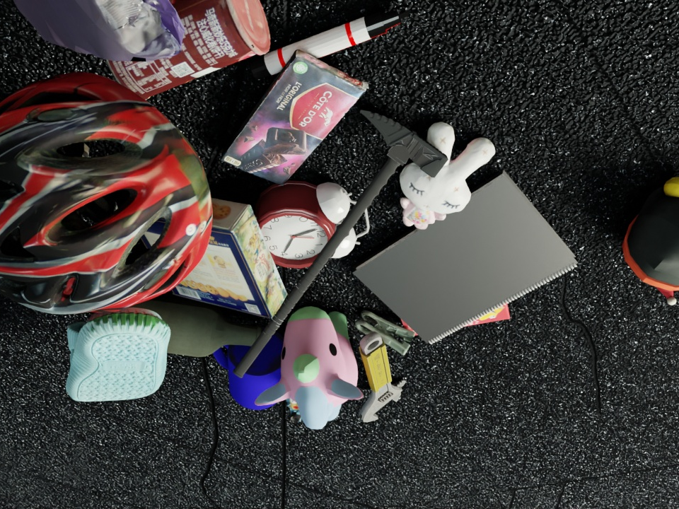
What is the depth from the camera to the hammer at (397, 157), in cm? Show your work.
Edge pixels: (370, 111), (240, 377)
Actual size across the line of sight: about 30.5 cm
Size in the image = sqrt((370 - 240)^2 + (377 - 111)^2) = 296 px
Focal length: about 650 px
Distance from the camera = focal length * actual size / size in the image = 650 * 30.5 / 296 = 67.0 cm
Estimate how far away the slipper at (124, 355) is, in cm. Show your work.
Edge pixels: (67, 339), (170, 339)
Actual size across the line of sight: about 11.8 cm
Size in the image = 170 - 67 = 103 px
Distance from the camera = focal length * actual size / size in the image = 650 * 11.8 / 103 = 74.5 cm
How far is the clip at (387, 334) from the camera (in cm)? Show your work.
Edge pixels: (356, 320), (409, 346)
Actual size across the line of sight: about 7.7 cm
Size in the image = sqrt((409 - 356)^2 + (346 - 320)^2) = 59 px
Distance from the camera = focal length * actual size / size in the image = 650 * 7.7 / 59 = 84.8 cm
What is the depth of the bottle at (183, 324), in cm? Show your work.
Edge pixels: (118, 311), (260, 332)
Actual size across the line of sight: about 18.3 cm
Size in the image = sqrt((260 - 118)^2 + (332 - 311)^2) = 144 px
Distance from the camera = focal length * actual size / size in the image = 650 * 18.3 / 144 = 82.6 cm
